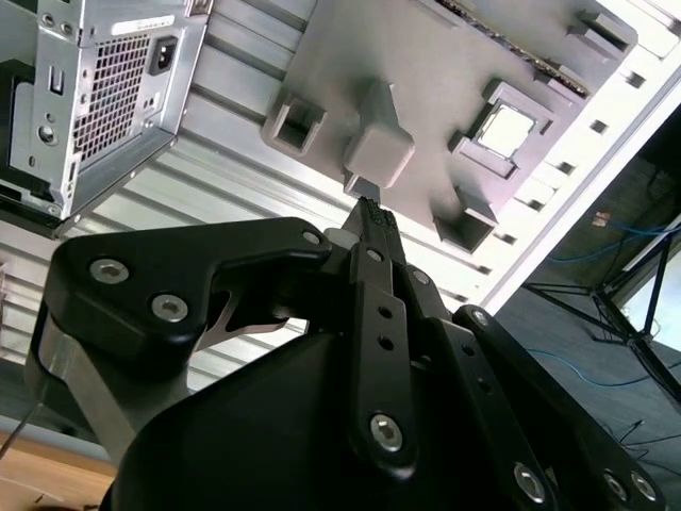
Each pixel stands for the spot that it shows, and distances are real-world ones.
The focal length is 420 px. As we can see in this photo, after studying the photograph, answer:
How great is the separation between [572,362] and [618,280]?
20.11 inches

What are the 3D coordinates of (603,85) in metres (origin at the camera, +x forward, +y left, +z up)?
(0.325, -0.206, 0.131)

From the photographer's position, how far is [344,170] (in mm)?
366

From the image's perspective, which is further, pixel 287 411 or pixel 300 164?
pixel 300 164

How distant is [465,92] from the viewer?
32.6 cm

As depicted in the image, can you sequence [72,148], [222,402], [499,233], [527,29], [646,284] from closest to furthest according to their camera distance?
[222,402]
[72,148]
[527,29]
[499,233]
[646,284]

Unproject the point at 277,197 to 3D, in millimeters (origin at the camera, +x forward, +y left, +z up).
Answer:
(388, 58, 51)

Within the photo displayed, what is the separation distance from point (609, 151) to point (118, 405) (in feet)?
1.33

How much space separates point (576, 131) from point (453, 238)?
0.13 m

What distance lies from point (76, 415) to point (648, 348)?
52.57 inches

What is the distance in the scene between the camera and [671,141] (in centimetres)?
115.2

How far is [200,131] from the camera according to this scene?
1.177 ft

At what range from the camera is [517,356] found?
0.11 m

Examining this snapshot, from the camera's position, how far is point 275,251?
10.6 cm

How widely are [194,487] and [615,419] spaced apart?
7.429ft

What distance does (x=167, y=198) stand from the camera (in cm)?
39.3

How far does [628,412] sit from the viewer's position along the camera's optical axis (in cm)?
179.3

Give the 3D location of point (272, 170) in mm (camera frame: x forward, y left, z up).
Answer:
(375, 59, 73)

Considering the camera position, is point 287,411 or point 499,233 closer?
point 287,411

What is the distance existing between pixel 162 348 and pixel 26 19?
18.8 centimetres

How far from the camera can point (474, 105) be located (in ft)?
1.09

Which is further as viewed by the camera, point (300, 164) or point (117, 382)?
point (300, 164)

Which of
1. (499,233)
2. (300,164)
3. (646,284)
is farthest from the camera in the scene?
(646,284)
